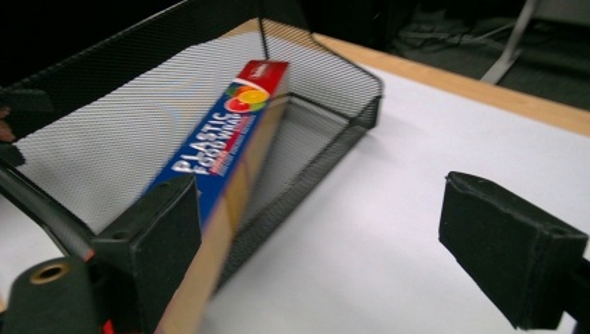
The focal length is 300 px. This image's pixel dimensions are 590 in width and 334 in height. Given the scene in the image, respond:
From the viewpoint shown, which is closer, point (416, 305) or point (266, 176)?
point (416, 305)

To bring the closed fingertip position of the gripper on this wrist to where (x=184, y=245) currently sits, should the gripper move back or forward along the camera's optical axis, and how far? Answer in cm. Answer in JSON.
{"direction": "back", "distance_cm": 3.0}

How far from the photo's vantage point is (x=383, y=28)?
1.560 metres

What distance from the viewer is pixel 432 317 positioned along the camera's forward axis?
9.25 inches

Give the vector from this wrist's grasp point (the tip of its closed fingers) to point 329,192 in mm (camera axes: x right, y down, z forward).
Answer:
(28, 21, 207)

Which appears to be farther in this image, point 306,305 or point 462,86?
point 462,86

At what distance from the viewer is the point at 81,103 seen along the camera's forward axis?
1.410 ft

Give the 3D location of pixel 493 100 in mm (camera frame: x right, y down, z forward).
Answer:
(264, -87, 399)

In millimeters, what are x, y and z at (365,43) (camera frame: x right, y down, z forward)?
(356, -618, 1517)

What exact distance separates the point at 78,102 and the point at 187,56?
0.201 metres

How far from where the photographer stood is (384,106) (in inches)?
15.61

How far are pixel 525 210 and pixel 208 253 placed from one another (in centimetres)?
16.7

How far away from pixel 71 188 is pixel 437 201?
1.379 feet

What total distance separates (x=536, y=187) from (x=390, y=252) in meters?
0.165

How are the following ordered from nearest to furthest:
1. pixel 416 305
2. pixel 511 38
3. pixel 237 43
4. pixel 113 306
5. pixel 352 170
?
pixel 113 306 < pixel 416 305 < pixel 352 170 < pixel 237 43 < pixel 511 38

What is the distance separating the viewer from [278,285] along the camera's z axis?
0.263 m

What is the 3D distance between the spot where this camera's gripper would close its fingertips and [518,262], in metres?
0.063

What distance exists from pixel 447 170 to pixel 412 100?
119 mm

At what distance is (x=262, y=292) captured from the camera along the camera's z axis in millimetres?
261

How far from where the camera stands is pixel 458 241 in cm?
8.9

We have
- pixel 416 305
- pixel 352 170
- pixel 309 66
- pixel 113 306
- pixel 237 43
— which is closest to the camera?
pixel 113 306

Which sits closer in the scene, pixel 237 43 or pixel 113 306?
pixel 113 306

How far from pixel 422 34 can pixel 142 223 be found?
80.52 inches

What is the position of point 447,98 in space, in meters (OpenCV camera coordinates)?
(0.200, -0.090, 0.393)

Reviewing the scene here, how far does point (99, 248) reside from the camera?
5.9 centimetres

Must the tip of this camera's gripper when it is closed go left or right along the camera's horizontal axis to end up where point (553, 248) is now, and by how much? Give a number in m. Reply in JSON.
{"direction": "right", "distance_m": 0.043}

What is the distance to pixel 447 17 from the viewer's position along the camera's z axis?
1834 mm
